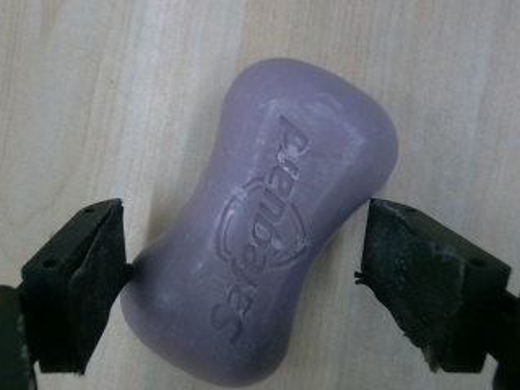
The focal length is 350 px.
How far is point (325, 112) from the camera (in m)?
0.088
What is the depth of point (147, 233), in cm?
12.4
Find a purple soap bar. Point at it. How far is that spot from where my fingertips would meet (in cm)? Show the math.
Where the fingertips would meet: pixel (248, 215), depth ≈ 11.2 cm
Purple soap bar: pixel (306, 151), depth ≈ 8.9 cm
Ahead = object depth - fingertip depth = 8.9 - 11.2 = -2.3 cm
Right of the fingertips ≈ 1.2 cm
Down from the fingertips ≈ -1.7 cm
Distance = sqrt(ahead^2 + right^2 + down^2) = sqrt((-2.3)^2 + 1.2^2 + (-1.7)^2) = 3.1 cm
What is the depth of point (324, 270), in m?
0.119
